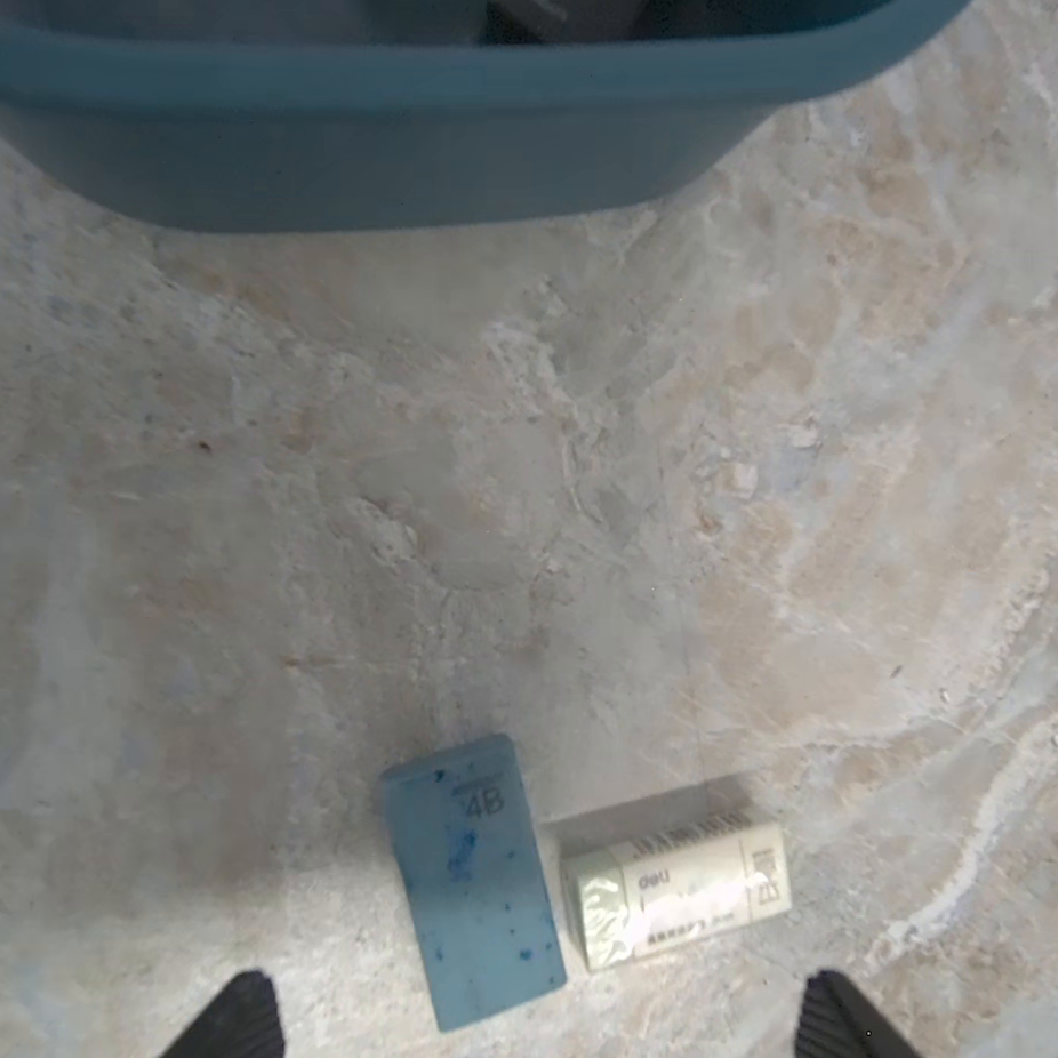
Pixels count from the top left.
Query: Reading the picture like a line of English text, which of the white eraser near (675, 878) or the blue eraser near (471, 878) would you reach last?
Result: The white eraser
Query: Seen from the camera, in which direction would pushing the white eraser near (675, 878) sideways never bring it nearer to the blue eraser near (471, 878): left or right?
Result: Right
